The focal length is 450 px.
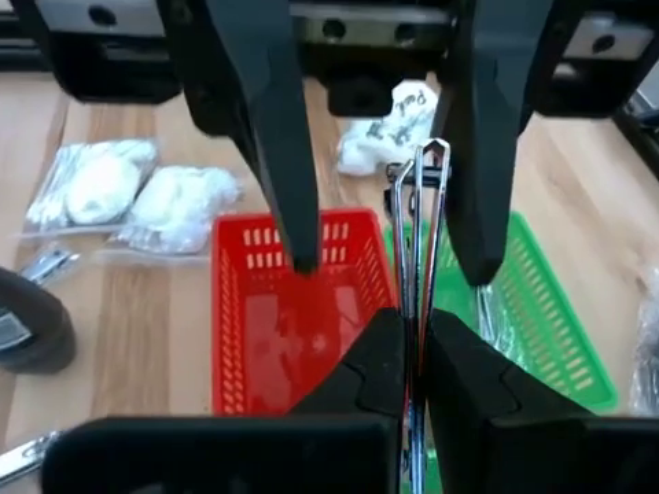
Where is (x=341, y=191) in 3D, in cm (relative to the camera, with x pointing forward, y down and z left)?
(40.5, -5.0, -1.1)

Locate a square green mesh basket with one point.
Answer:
(551, 316)

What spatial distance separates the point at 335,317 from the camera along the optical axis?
0.334 metres

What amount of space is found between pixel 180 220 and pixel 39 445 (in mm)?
166

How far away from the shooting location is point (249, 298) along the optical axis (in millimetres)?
339

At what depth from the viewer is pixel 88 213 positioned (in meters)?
0.350

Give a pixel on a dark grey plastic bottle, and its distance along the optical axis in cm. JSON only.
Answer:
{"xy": [0, 316], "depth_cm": 24.1}

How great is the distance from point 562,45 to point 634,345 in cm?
31.7

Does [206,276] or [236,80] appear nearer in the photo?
[236,80]

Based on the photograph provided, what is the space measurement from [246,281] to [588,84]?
264 millimetres

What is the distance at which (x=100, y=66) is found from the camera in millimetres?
145

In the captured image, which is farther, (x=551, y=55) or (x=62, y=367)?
(x=62, y=367)

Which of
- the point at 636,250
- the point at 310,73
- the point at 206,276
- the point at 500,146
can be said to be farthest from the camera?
the point at 636,250

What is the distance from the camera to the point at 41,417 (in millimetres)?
286

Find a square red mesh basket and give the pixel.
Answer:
[261,254]

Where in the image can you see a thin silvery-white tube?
(422, 206)

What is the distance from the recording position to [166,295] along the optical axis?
33.8 centimetres

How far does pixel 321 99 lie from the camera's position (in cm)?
47.5

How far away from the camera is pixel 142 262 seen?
1.153 feet

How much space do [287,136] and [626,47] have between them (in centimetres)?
11.4

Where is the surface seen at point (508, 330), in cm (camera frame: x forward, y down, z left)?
(33.2, 6.5, -13.9)
